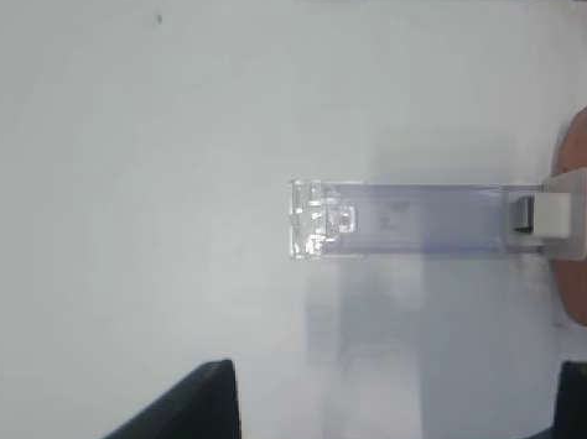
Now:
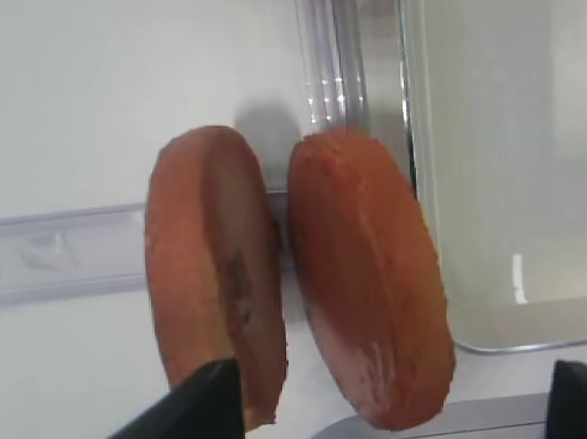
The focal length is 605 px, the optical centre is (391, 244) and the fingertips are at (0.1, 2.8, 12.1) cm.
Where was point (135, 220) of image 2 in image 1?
[485, 197]
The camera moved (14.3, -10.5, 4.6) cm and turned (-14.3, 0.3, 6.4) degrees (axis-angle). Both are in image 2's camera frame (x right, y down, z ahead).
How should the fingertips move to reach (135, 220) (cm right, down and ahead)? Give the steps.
Same point in image 1: (485, 197)
Lens distortion: small
Corrected for the turn = (485, 197) rotated by (14.3, -0.3, -6.4) degrees = (472, 28)
Parallax in x = 472 - 135 = 337 px
Pixels from centre = 472 - 391 = 81 px
Depth = (focal length × move right - pixels from centre × move ahead) / parallax = (605 × 14.3 - 81 × 4.6) / 337 = (8651.5 - 372.6) / 337 = 8278.9 / 337 = 24.6 cm
Right of the camera = (x - centre x) × depth / focal length = (135 - 391) × 24.6 / 605 = -10.4 cm
Down from the camera = (y - centre y) × depth / focal length = (220 - 244) × 24.6 / 605 = -1.0 cm
From the fingertips = (right, down, depth) - fingertips = (-10.4, -1.0, 24.6) - (0.1, 2.8, 12.1) = (-10.5, -3.8, 12.5) cm
If I closed now, would that point be between the fingertips? no
